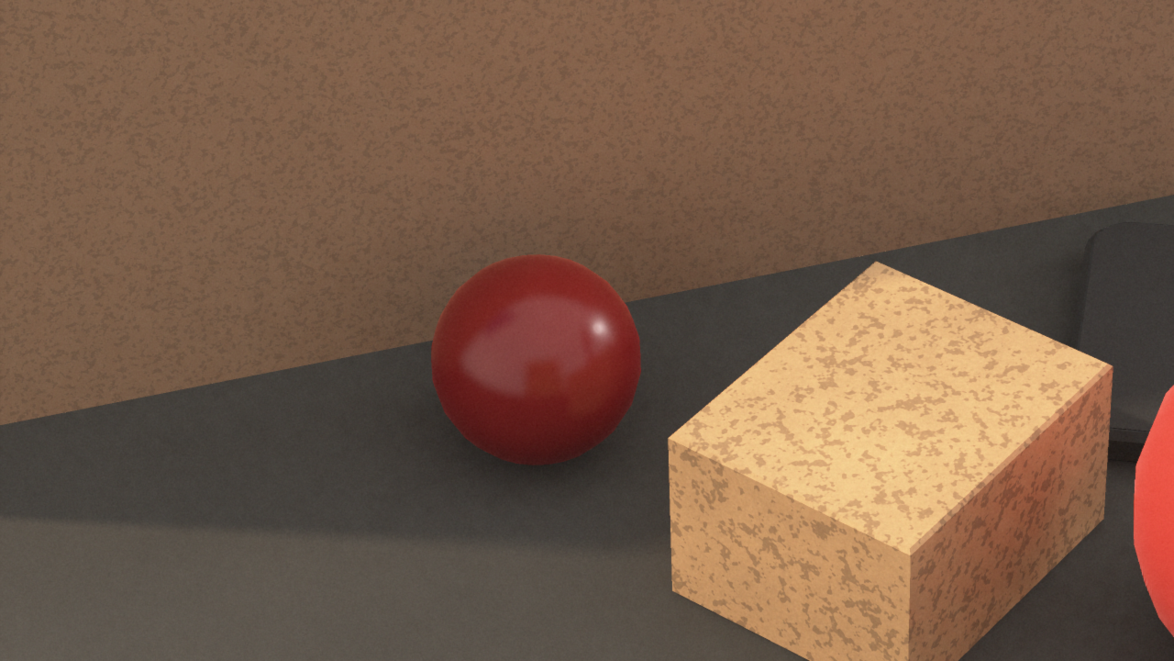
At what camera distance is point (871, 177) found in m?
0.865

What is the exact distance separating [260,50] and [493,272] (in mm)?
64

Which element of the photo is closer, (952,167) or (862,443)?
(862,443)

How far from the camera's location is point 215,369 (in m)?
0.849

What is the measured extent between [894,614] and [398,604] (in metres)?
0.104

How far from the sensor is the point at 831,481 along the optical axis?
0.757 m

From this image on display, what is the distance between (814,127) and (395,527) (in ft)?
0.414

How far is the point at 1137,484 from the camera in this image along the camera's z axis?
29.50 inches

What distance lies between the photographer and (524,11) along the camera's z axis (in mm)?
815

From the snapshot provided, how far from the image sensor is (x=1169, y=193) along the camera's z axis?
89.1 centimetres

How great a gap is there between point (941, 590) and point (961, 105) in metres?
0.141

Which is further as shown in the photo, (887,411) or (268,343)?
(268,343)

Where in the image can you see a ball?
[536, 359]

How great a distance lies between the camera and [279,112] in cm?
81.4

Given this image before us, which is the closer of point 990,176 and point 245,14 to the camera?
point 245,14

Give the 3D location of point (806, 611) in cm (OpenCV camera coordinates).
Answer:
(4.2, 5.4, 77.0)

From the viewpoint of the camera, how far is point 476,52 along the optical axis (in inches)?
32.19

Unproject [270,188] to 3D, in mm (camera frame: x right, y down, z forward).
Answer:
(-65, -29, 824)
